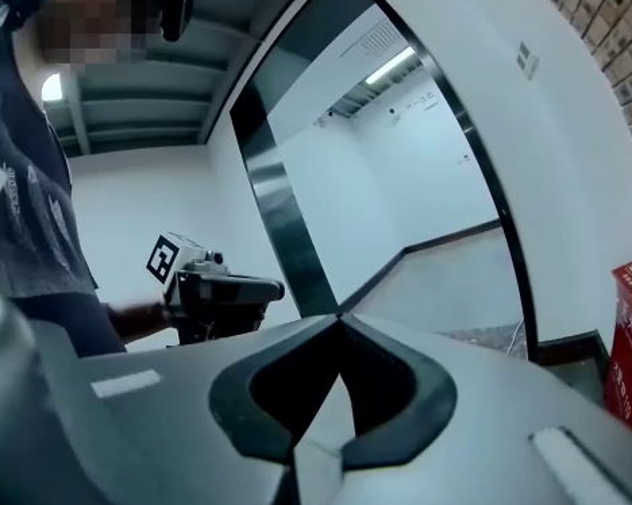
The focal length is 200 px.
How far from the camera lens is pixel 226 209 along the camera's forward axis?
7.674 feet

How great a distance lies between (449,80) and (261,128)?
1949mm

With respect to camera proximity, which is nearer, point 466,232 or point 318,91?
point 318,91

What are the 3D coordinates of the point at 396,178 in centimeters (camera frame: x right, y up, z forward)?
(163.5, 148.2, 376.0)

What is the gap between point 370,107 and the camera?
11.749 ft

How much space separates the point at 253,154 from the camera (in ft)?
6.141

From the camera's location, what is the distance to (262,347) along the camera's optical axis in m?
0.078

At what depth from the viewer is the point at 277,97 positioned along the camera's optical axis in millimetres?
1782

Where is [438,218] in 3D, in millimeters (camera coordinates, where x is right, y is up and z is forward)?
(2323, 601, 3427)

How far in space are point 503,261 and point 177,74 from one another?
3.932 metres

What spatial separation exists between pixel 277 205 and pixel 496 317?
2.113 meters

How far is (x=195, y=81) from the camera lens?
146.4 centimetres

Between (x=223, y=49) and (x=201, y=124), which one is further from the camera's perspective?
(x=201, y=124)

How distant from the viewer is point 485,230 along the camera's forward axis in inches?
113.89

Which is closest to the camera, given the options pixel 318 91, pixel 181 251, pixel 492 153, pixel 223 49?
pixel 181 251

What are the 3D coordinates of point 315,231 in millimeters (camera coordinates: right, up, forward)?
(-12, 270, 2653)

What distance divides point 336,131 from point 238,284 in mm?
4144

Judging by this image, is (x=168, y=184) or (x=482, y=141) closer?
(x=482, y=141)

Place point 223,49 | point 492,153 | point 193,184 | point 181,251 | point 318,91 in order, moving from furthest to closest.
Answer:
point 193,184 → point 318,91 → point 223,49 → point 492,153 → point 181,251

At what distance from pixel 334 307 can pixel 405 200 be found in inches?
110.78

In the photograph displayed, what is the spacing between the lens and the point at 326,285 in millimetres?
2132

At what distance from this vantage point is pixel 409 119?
313.7cm

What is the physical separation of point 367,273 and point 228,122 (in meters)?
2.783
